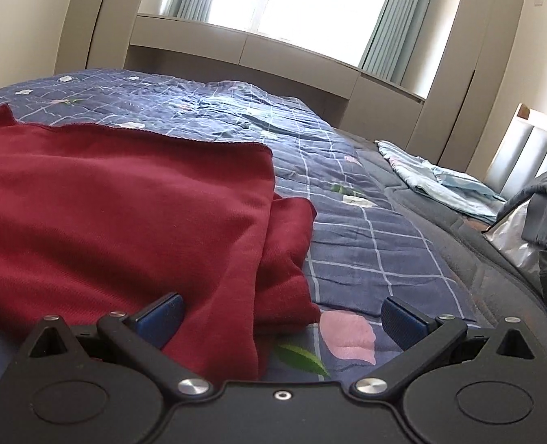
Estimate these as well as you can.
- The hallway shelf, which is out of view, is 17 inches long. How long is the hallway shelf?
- The hallway shelf is 17 inches long.
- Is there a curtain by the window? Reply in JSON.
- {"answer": "yes"}
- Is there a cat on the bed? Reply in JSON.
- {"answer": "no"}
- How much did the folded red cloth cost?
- Can't tell from the photo.
- Point 420,131 is how far from the bedspread at 381,239? No need to be exact.
- 1787mm
